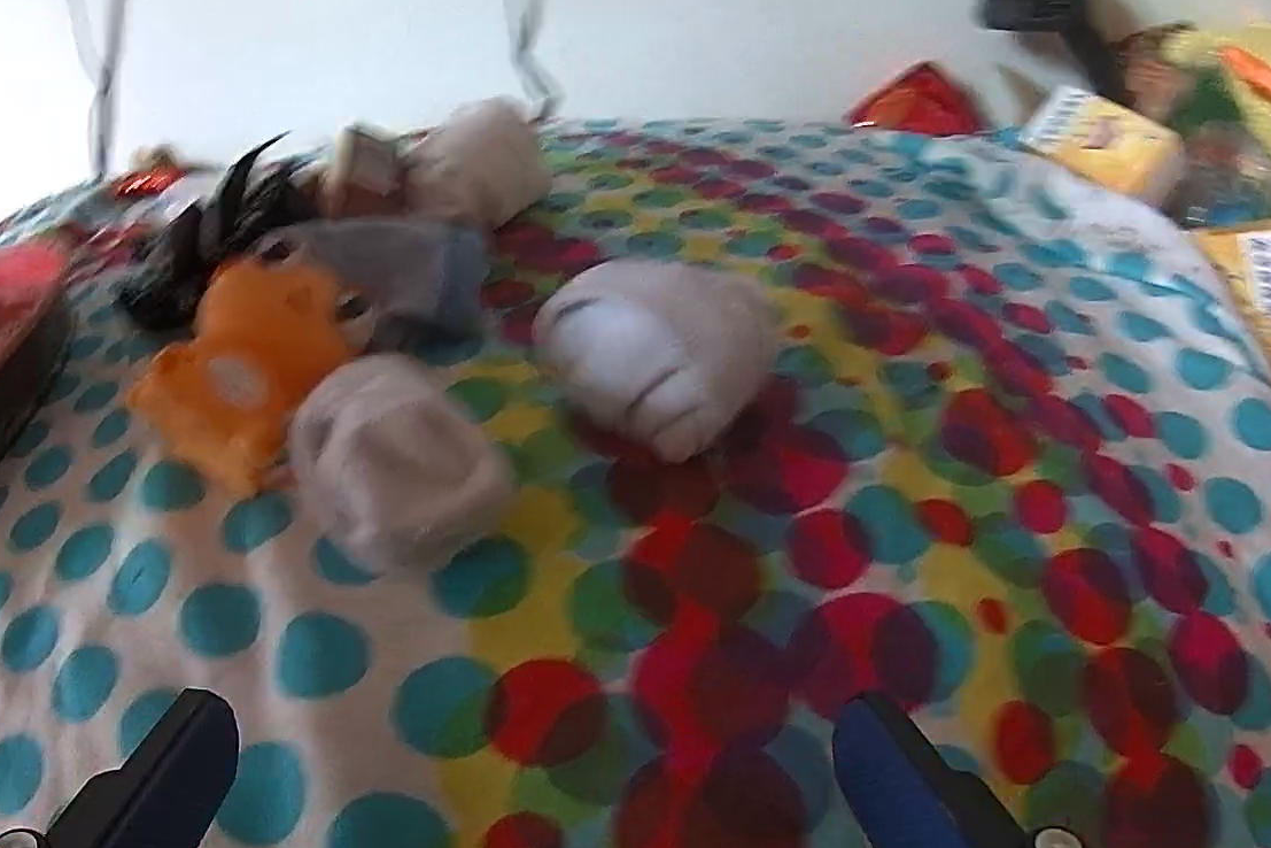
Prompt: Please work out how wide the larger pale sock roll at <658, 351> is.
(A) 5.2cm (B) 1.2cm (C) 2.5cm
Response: (A)

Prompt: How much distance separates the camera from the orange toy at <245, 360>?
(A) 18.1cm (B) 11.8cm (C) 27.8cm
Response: (A)

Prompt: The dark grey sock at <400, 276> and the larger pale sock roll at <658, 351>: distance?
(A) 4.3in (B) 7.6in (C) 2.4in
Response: (A)

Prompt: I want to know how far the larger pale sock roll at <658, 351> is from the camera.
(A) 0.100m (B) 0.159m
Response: (B)

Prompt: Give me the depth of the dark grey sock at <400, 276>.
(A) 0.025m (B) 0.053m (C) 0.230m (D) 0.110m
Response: (C)

